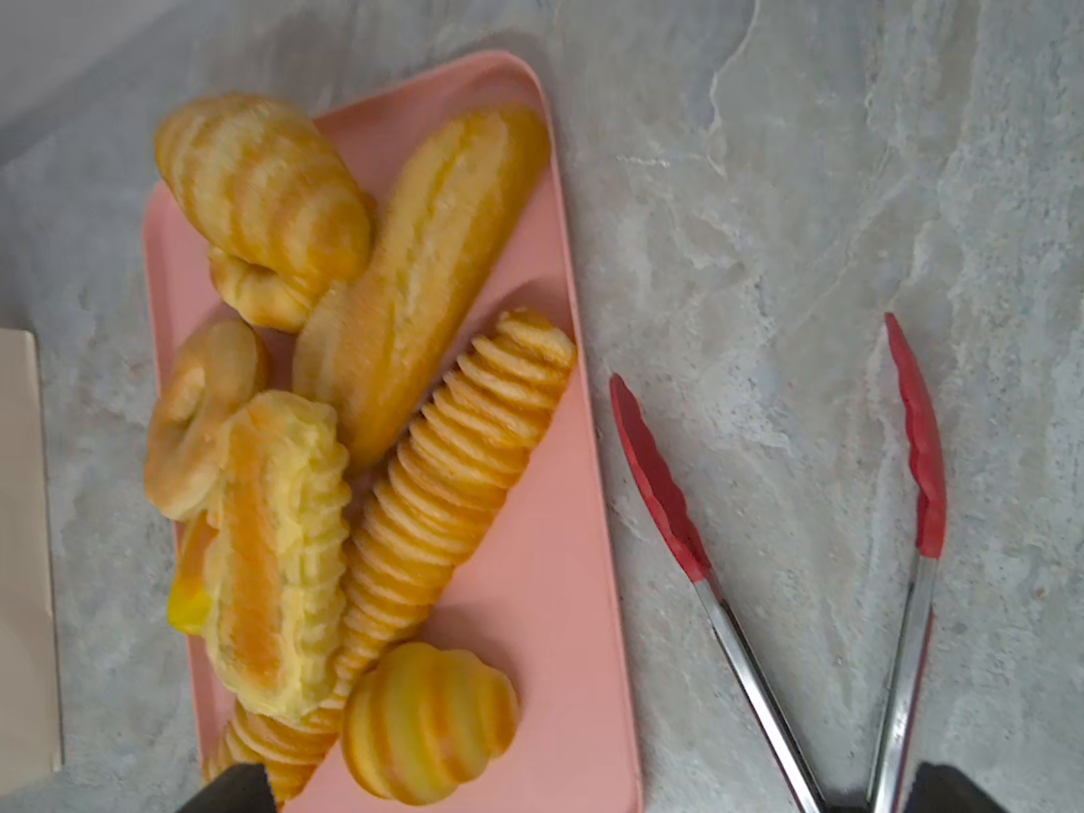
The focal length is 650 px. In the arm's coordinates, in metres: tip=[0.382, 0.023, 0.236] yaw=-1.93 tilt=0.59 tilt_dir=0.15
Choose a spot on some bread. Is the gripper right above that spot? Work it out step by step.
Bread: pixel (330, 460)
Spot straight below the gripper: (742, 562)
Error right in the image ≈ -0.173 m
Error up in the image ≈ 0.044 m
Image right, in the arm's axes = (cos(yaw), sin(yaw)) = (cos(-1.93), sin(-1.93)) = (-0.352, -0.936)
Image up, in the arm's axes = (-sin(yaw), cos(yaw)) = (0.936, -0.352)
Move = error right × image right + error up × image up = -0.173 × (-0.352, -0.936) + 0.044 × (0.936, -0.352) = (0.102, 0.146) m
Goal = tip + move = (0.382, 0.023) + (0.102, 0.146) = (0.484, 0.169) m
Distance to move = √(0.102² + 0.146²) = 0.178 m
Lined up (within 0.02 m)? 0.178 ≥ 0.02, so no
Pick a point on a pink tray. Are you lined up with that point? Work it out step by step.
Pink tray: pixel (554, 661)
Spot straight below the gripper: (742, 562)
Error right in the image ≈ -0.092 m
Error up in the image ≈ -0.051 m
Image right, in the arm's axes = (cos(yaw), sin(yaw)) = (cos(-1.93), sin(-1.93)) = (-0.352, -0.936)
Image up, in the arm's axes = (-sin(yaw), cos(yaw)) = (0.936, -0.352)
Move = error right × image right + error up × image up = -0.092 × (-0.352, -0.936) + (-0.051) × (0.936, -0.352) = (-0.015, 0.104) m
Goal = tip + move = (0.382, 0.023) + (-0.015, 0.104) = (0.367, 0.127) m
Distance to move = √((-0.015)² + 0.104²) = 0.105 m
Lined up (within 0.02 m)? 0.105 ≥ 0.02, so no
